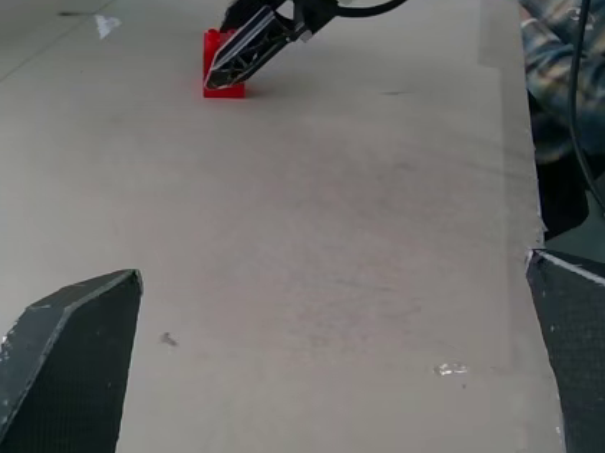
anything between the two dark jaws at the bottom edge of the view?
No, the jaws are open with nothing held between them.
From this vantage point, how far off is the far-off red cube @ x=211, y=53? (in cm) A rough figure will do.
40 centimetres
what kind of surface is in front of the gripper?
plain light grey tabletop, a bit scuffed
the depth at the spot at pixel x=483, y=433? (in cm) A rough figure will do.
23 centimetres
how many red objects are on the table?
just one
